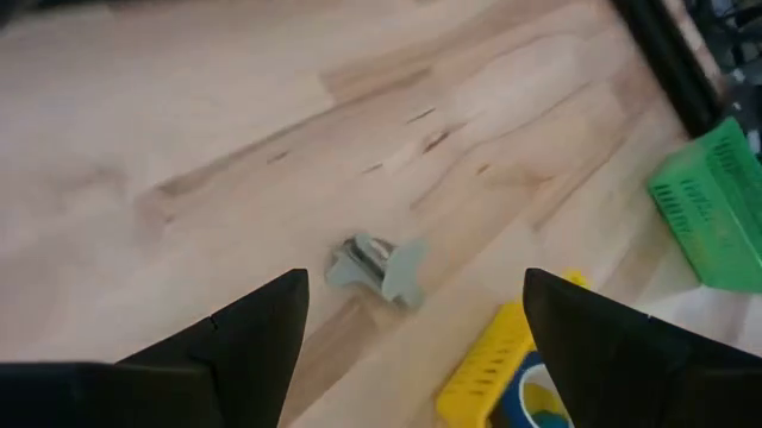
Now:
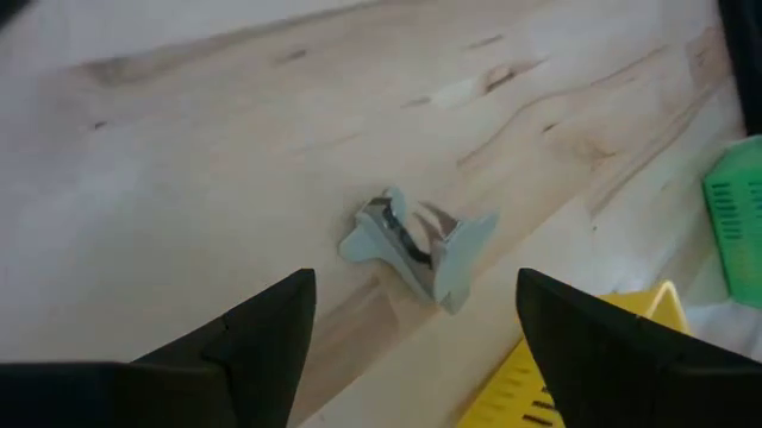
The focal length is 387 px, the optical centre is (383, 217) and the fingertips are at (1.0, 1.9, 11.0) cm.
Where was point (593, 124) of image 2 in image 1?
[525, 158]
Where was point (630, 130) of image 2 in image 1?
[563, 156]
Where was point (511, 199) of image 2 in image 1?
[459, 226]
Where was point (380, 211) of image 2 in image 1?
[349, 248]
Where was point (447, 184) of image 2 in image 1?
[403, 223]
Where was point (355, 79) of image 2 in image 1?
[323, 162]
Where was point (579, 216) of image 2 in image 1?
[523, 232]
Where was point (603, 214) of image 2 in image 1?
[547, 227]
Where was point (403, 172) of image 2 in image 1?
[367, 219]
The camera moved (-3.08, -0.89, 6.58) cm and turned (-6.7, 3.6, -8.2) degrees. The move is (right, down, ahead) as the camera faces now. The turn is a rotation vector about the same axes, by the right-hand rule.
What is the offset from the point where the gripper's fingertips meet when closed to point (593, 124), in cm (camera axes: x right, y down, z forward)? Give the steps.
In image 1: (525, 158)
Lens distortion: small
Corrected for the turn = (525, 158) rotated by (6.7, -3.6, 8.2) degrees = (511, 132)
Shift in x = 511 - 593 = -82 px
Pixels from centre = 511 - 383 = 128 px
Depth = (focal length × move right - pixels from centre × move ahead) / shift = (387 × (-3.08) - 128 × 6.58) / (-82) = (-1191.96 - 842.24) / (-82) = -2034.2 / (-82) = 24.8 cm
Right of the camera ≈ 13.6 cm
Down from the camera ≈ -6.1 cm
Offset = (right, down, depth) - fingertips = (13.6, -6.1, 24.8) - (1.0, 1.9, 11.0) = (12.6, -8.0, 13.8) cm
Is that point where the fingertips would close? no
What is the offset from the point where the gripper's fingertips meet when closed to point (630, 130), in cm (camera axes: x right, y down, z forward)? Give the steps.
In image 1: (563, 156)
Lens distortion: small
Corrected for the turn = (563, 156) rotated by (6.7, -3.6, 8.2) degrees = (548, 136)
Shift in x = 548 - 630 = -82 px
Pixels from centre = 548 - 383 = 165 px
Depth = (focal length × move right - pixels from centre × move ahead) / shift = (387 × (-3.08) - 165 × 6.58) / (-82) = (-1191.96 - 1085.7) / (-82) = -2277.66 / (-82) = 27.8 cm
Right of the camera ≈ 18.0 cm
Down from the camera ≈ -6.4 cm
Offset = (right, down, depth) - fingertips = (18.0, -6.4, 27.8) - (1.0, 1.9, 11.0) = (17.0, -8.3, 16.8) cm
Is that point where the fingertips would close? no
